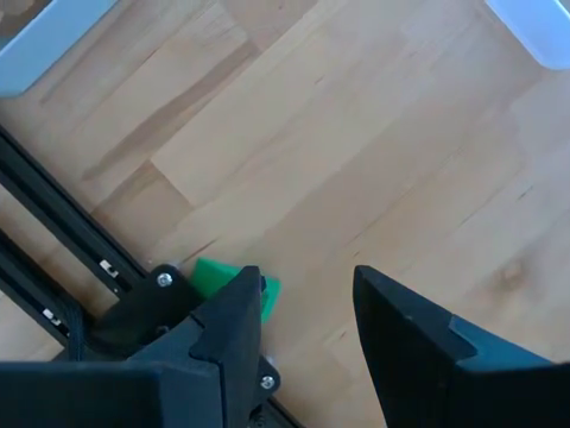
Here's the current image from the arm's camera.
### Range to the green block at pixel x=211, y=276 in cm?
27.5 centimeters

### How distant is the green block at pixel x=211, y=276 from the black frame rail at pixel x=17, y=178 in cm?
14.3 centimeters

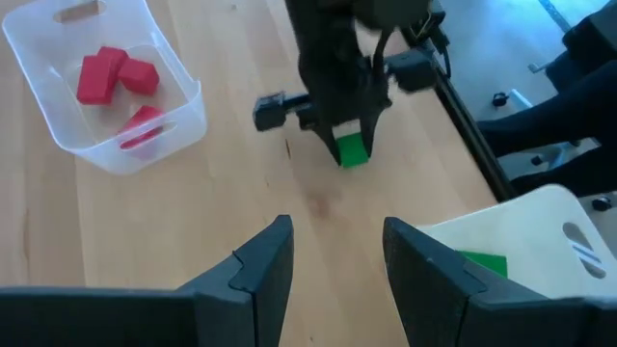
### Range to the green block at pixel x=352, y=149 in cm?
36.3 centimeters

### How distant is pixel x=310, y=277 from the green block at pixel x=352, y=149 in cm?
14.9 centimeters

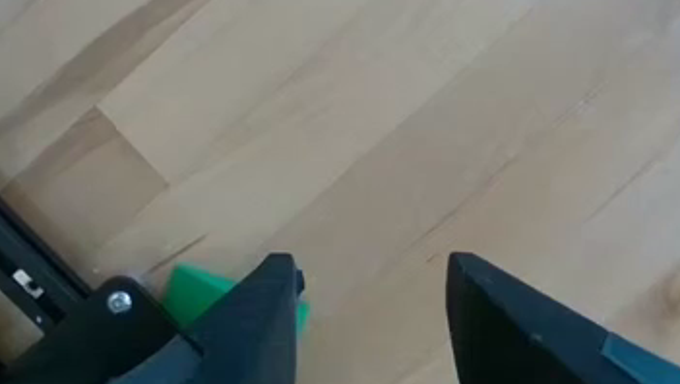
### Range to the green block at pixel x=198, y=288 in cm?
27.8 centimeters

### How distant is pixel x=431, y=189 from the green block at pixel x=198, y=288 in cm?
11.4 centimeters

